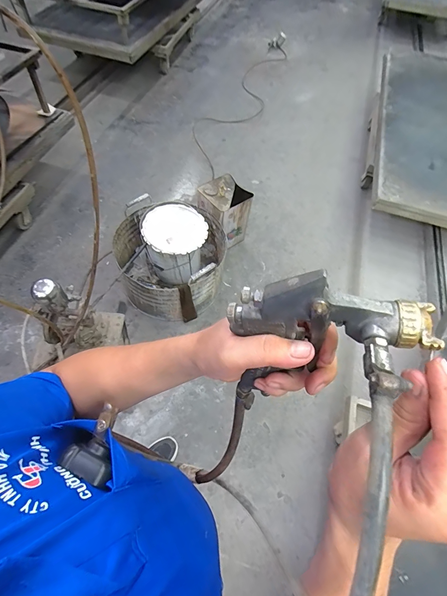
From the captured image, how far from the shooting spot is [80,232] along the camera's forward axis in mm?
1922

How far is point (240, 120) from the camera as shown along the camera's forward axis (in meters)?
2.591

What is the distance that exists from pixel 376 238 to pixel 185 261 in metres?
1.255

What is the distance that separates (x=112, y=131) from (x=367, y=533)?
2.884 meters

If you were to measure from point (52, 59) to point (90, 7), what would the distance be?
2.313 m

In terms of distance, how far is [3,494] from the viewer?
200 millimetres

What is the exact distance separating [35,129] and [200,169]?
3.522ft

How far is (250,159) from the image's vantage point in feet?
7.846

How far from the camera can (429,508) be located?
0.167m

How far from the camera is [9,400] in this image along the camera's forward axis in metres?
0.291

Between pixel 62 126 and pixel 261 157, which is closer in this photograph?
pixel 62 126

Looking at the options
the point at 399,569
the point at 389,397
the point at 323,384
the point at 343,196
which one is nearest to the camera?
the point at 389,397

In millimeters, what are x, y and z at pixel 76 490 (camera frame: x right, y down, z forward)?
(-119, 155, 241)

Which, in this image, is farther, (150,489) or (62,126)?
(62,126)

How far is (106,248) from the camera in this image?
187.7 centimetres

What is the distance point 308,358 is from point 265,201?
216.9 cm

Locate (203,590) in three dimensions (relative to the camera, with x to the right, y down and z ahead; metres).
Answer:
(-0.018, 0.258, 0.269)

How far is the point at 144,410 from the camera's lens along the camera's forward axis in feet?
4.639

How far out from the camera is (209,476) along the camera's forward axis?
0.451 m

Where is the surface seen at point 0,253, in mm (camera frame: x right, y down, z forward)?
(-1368, -277, 1812)

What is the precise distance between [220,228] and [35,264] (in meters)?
1.116

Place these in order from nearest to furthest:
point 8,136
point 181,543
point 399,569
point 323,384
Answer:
point 323,384 < point 181,543 < point 399,569 < point 8,136
